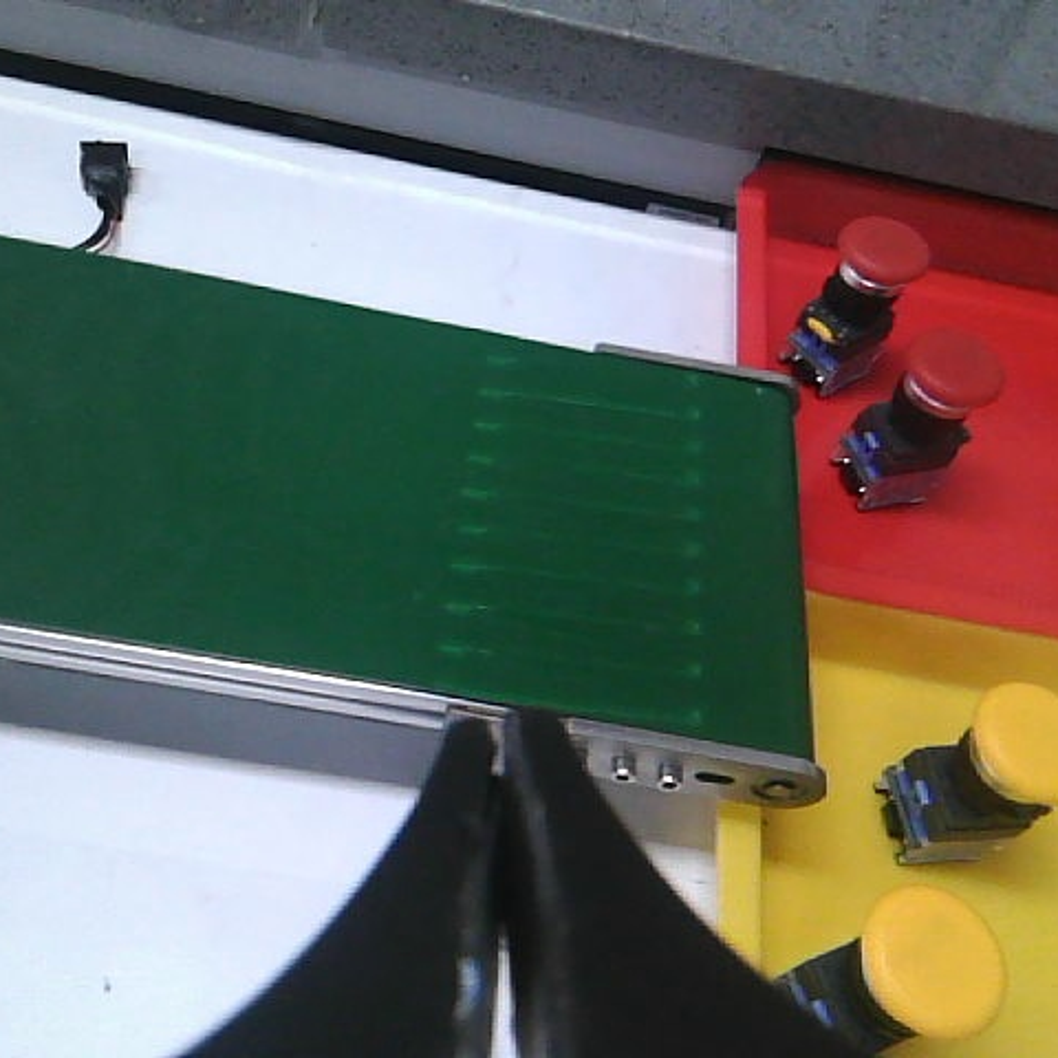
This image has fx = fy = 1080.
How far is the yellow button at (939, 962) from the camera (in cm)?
28.0
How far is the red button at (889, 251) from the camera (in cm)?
43.7
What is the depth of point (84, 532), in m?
0.33
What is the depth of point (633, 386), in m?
0.39
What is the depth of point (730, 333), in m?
0.52
